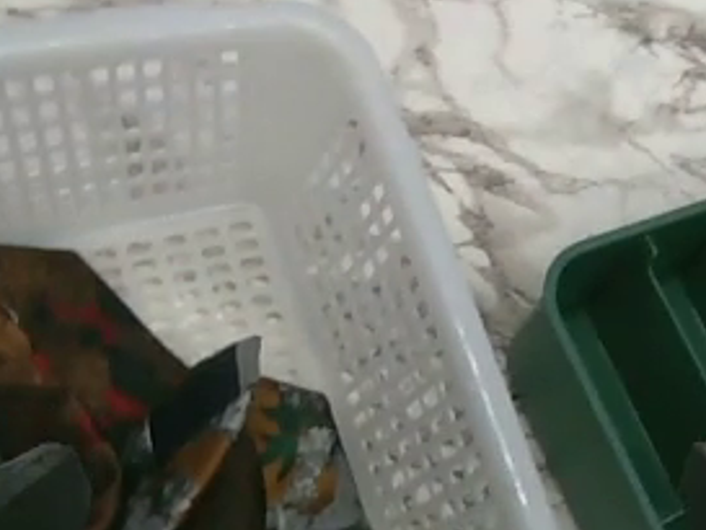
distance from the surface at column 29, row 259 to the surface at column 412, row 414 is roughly 18 cm
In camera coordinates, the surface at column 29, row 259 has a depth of 44 cm.
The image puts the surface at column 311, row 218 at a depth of 46 cm.
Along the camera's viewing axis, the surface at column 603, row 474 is 41 cm out.
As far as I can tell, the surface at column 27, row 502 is 13 cm from the camera.
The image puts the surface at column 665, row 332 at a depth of 45 cm.
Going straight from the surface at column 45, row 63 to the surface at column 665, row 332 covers 28 cm.
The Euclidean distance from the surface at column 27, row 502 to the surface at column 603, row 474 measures 32 cm.
